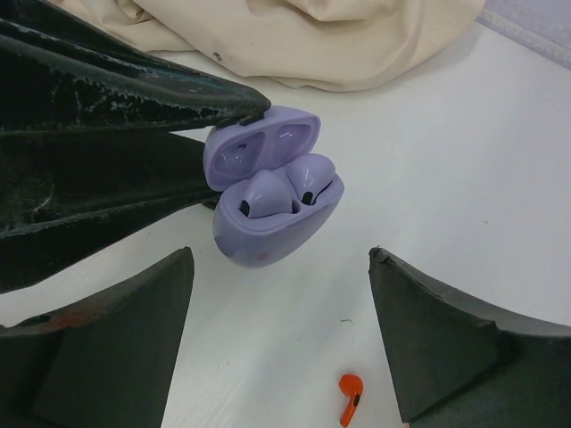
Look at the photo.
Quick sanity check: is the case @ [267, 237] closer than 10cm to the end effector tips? Yes.
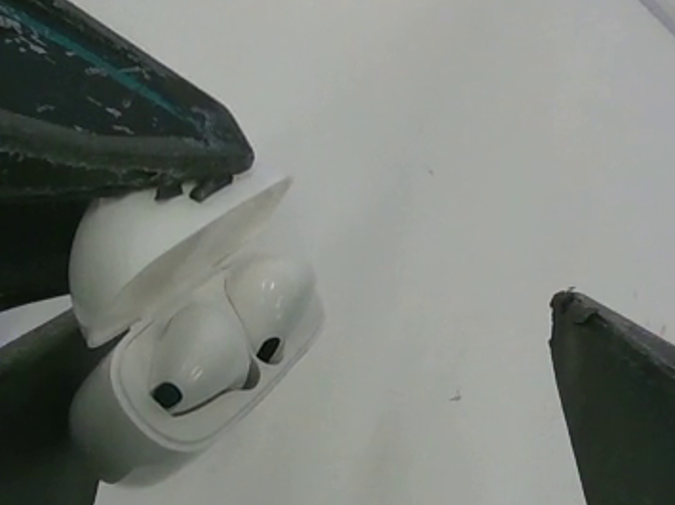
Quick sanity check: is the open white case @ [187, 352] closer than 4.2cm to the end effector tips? No.
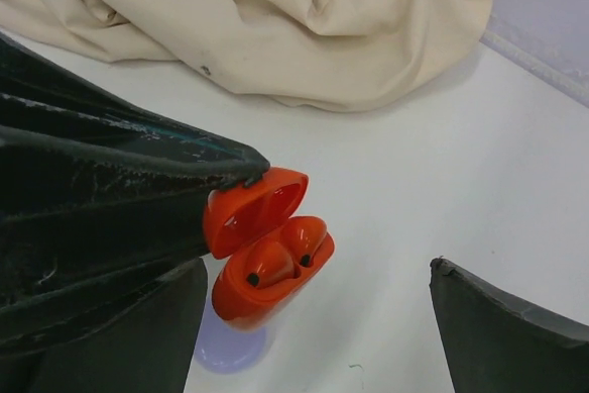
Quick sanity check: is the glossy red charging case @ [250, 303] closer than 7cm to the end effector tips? Yes.
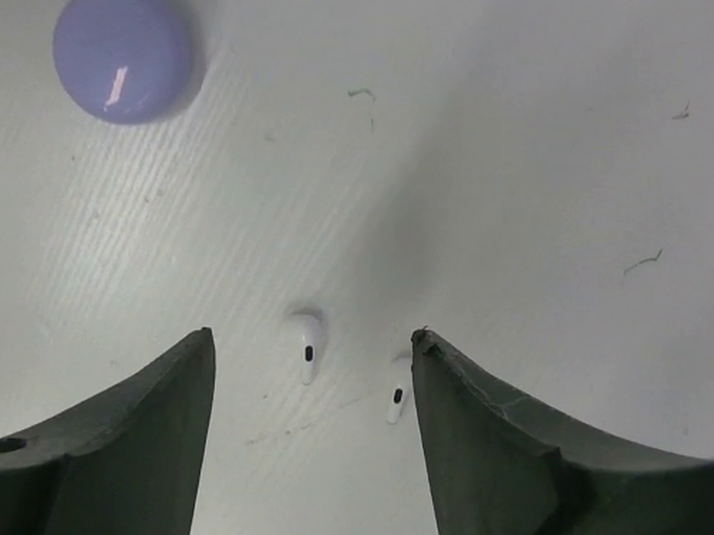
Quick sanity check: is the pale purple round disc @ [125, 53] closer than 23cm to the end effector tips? Yes.
